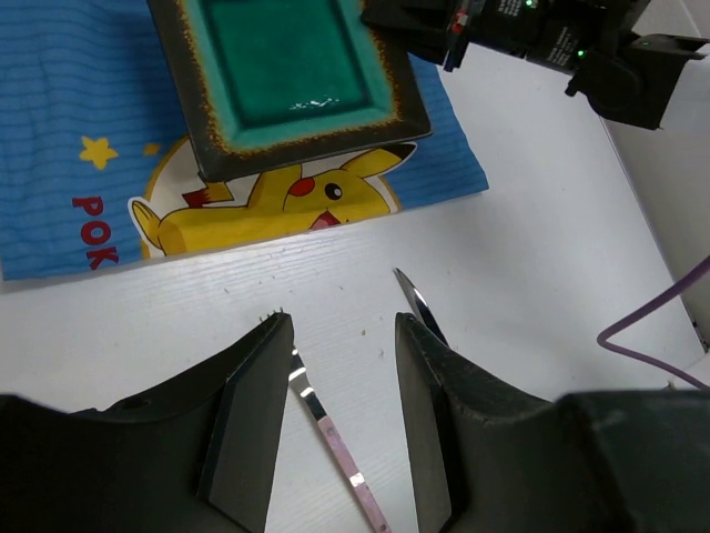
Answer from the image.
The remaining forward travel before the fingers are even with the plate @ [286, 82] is 0.266 metres.
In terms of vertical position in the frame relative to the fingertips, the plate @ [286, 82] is further up.
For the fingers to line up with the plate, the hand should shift 0.052 metres left.
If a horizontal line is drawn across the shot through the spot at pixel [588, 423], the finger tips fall above it.
